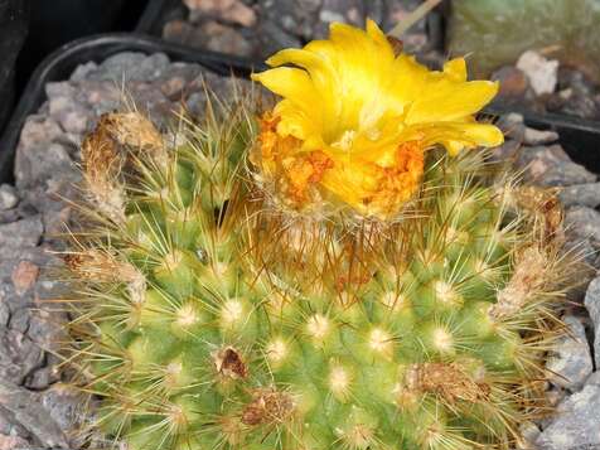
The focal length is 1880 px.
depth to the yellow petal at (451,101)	26.1 centimeters
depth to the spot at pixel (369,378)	25.9 centimeters
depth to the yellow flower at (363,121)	26.3 centimeters
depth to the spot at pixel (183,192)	28.1 centimeters
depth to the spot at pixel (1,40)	34.4 centimeters
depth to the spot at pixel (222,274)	26.5 centimeters
